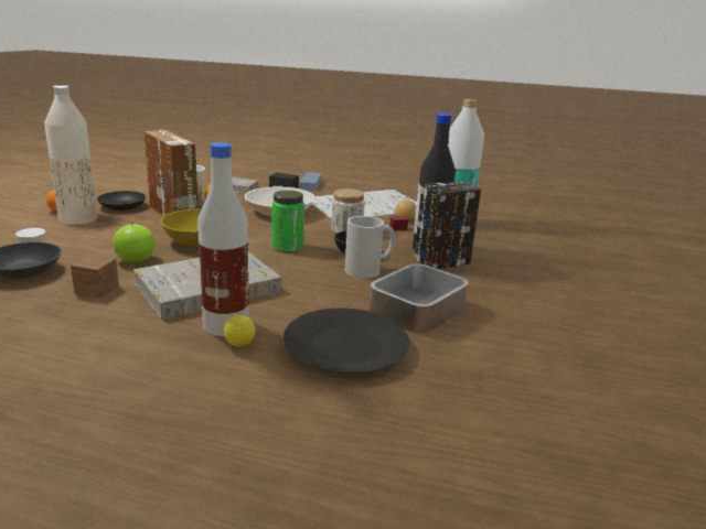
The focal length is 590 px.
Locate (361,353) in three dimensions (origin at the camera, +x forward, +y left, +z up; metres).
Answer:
(0.910, -0.013, -0.137)

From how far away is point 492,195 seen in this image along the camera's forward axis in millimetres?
1800

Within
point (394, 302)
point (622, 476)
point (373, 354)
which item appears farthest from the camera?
point (394, 302)

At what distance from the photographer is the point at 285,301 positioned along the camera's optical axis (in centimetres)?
106.6

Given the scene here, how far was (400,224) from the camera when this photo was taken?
1449 mm

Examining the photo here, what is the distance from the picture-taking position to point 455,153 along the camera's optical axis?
1.42m

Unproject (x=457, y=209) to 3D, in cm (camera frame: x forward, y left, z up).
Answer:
(120.8, -21.2, 11.1)

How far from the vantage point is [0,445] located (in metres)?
0.68

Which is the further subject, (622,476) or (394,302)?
(394,302)

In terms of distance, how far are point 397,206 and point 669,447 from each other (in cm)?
88.7

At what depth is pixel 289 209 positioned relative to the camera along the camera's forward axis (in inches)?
48.80

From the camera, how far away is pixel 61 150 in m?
1.30

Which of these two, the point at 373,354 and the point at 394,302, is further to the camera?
the point at 394,302

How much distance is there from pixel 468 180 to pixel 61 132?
94.6 cm

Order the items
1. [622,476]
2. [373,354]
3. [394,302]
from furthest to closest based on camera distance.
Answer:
[394,302]
[373,354]
[622,476]

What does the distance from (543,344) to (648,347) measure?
0.17 meters

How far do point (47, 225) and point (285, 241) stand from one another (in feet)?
1.90

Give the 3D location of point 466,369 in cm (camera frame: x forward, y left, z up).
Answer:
(89.3, -17.0, -15.9)

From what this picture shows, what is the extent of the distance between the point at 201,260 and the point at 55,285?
14.07 inches

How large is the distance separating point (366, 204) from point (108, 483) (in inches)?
44.59

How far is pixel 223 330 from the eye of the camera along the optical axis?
93.5cm

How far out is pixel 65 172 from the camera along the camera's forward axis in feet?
4.34
